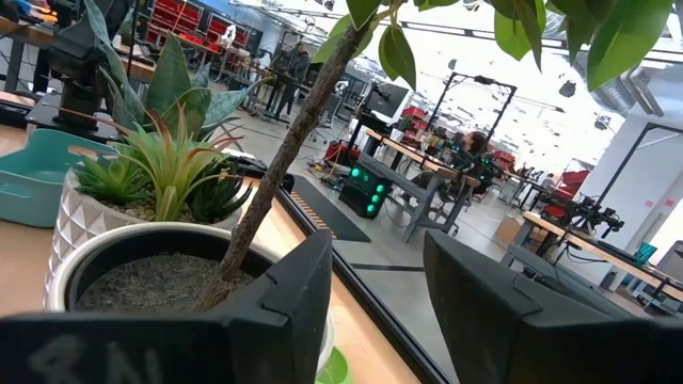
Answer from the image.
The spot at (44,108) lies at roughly 24 in from the camera.
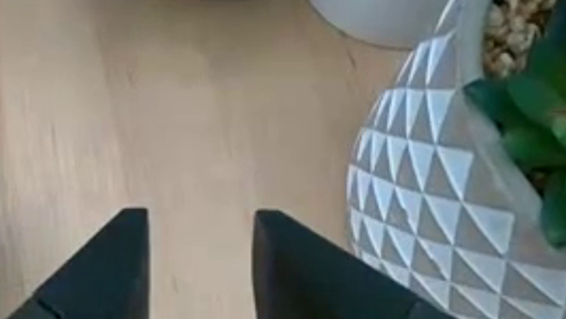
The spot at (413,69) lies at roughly 9 in from the camera.
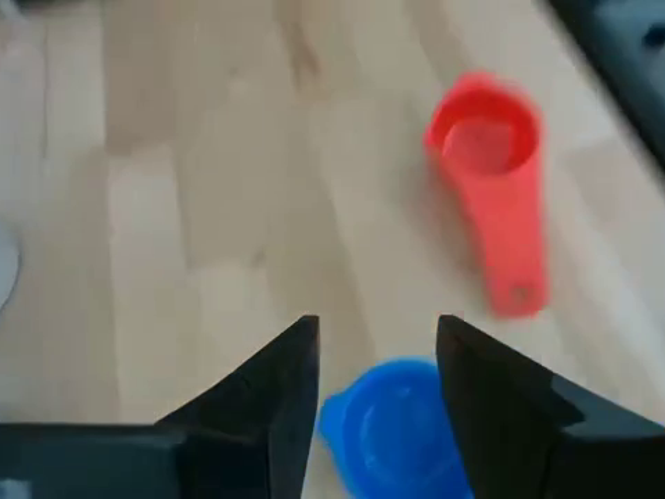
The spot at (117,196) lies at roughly 12 in from the camera.
